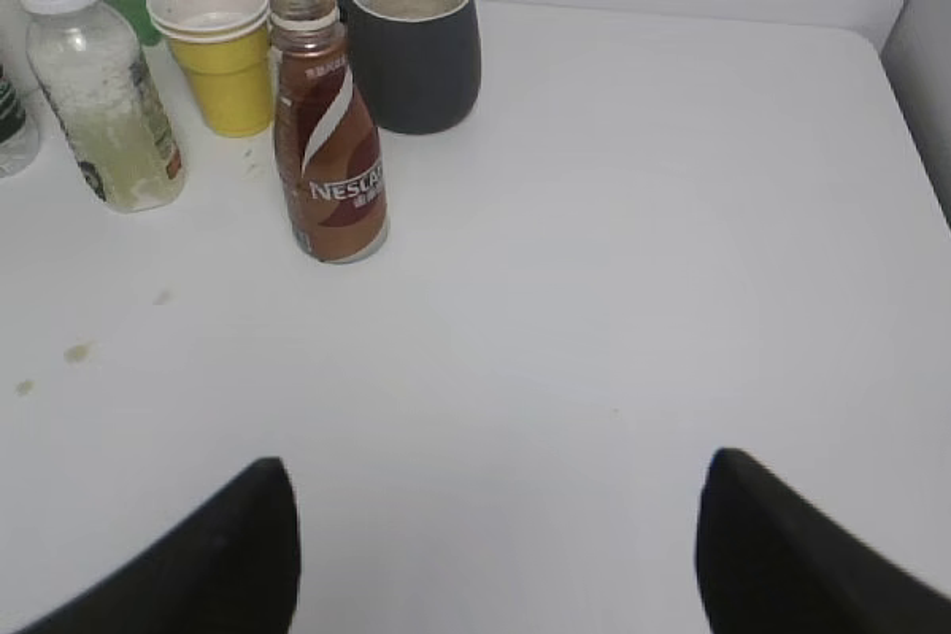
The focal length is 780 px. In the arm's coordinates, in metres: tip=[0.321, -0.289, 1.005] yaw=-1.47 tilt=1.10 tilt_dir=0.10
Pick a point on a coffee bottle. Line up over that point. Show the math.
Coffee bottle: at (329, 150)
Where the gripper would land: below the image
Gap right in the image: about -0.081 m
Gap up in the image: about 0.271 m
Image right, in the arm's axes = (cos(yaw), sin(yaw)) = (cos(-1.47), sin(-1.47)) = (0.101, -0.995)
Image up, in the arm's axes = (-sin(yaw), cos(yaw)) = (0.995, 0.101)
Move = gap right * image right + gap up * image up = -0.081 * (0.101, -0.995) + 0.271 * (0.995, 0.101) = (0.261, 0.108) m
Goal = tip + move = (0.321, -0.289) + (0.261, 0.108) = (0.582, -0.181) m
Length of the move = sqrt(0.261^2 + 0.108^2) = 0.282 m
Lined up before moving (within 0.02 m)? 0.282 >= 0.02, so no
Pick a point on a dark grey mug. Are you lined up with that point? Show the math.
Dark grey mug: at (413, 56)
Where the gripper would land: below the image
Gap right in the image: about -0.047 m
Gap up in the image: about 0.384 m
Image right, in the arm's axes = (cos(yaw), sin(yaw)) = (cos(-1.47), sin(-1.47)) = (0.101, -0.995)
Image up, in the arm's axes = (-sin(yaw), cos(yaw)) = (0.995, 0.101)
Move = gap right * image right + gap up * image up = -0.047 * (0.101, -0.995) + 0.384 * (0.995, 0.101) = (0.377, 0.086) m
Goal = tip + move = (0.321, -0.289) + (0.377, 0.086) = (0.698, -0.203) m
Length of the move = sqrt(0.377^2 + 0.086^2) = 0.387 m
Lined up (within 0.02 m)? 0.387 >= 0.02, so no
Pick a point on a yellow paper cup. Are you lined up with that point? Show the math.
Yellow paper cup: at (224, 65)
Where the gripper would land: below the image
Gap right in the image: about -0.159 m
Gap up in the image: about 0.375 m
Image right, in the arm's axes = (cos(yaw), sin(yaw)) = (cos(-1.47), sin(-1.47)) = (0.101, -0.995)
Image up, in the arm's axes = (-sin(yaw), cos(yaw)) = (0.995, 0.101)
Move = gap right * image right + gap up * image up = -0.159 * (0.101, -0.995) + 0.375 * (0.995, 0.101) = (0.357, 0.196) m
Goal = tip + move = (0.321, -0.289) + (0.357, 0.196) = (0.678, -0.093) m
Length of the move = sqrt(0.357^2 + 0.196^2) = 0.407 m
Lined up (within 0.02 m)? 0.407 >= 0.02, so no
